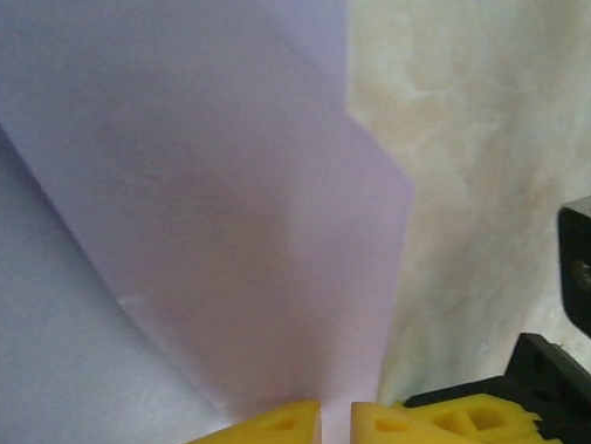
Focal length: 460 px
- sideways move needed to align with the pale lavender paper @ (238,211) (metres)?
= left: 0.019
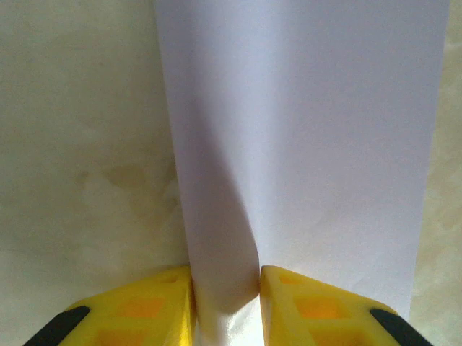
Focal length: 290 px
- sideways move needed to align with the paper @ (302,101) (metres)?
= right: 0.022
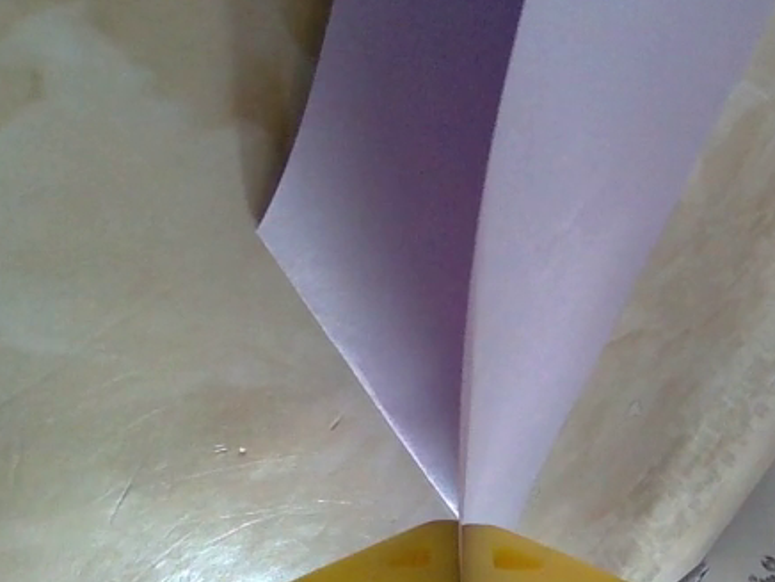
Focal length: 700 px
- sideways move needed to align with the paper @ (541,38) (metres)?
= right: 0.010
